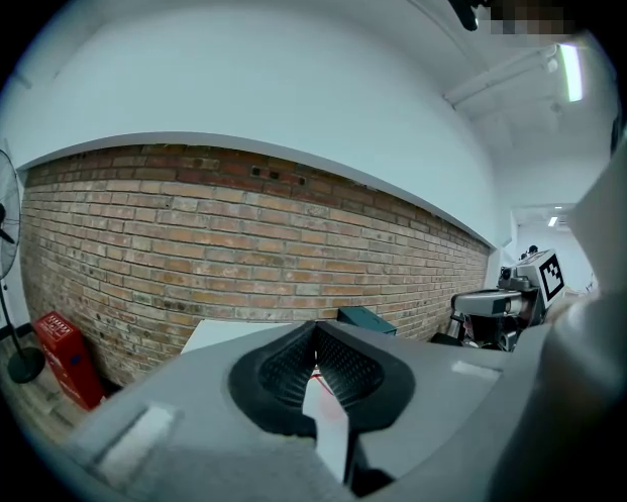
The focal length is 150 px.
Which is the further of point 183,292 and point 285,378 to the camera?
point 183,292

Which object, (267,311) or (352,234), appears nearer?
(267,311)

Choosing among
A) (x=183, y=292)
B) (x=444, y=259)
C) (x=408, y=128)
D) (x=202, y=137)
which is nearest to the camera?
(x=202, y=137)

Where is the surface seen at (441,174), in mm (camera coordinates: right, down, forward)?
(829, -492, 751)

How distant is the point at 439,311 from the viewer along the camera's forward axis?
1.091 m

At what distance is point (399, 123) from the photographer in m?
0.607

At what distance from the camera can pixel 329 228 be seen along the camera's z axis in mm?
676

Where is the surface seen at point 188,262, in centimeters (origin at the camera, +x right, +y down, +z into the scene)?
(-48.5, 4.5, 49.3)

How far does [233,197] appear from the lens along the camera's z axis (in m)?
0.535

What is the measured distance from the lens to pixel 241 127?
0.393 meters

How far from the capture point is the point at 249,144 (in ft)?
1.460

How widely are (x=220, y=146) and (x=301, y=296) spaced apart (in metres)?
0.691

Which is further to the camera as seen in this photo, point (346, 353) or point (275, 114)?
point (275, 114)

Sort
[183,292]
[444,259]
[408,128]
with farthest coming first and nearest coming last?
[444,259] > [408,128] > [183,292]

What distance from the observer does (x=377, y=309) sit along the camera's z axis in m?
0.810

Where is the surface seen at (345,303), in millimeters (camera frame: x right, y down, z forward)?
(162, 263, 734)

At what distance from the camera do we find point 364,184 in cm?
72.1

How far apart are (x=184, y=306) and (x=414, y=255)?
126.2 cm

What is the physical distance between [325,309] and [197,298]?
562mm

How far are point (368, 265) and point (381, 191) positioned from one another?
407 mm

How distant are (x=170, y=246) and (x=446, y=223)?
5.805ft

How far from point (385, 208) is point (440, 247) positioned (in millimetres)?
687

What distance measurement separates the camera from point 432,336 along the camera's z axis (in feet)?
3.604
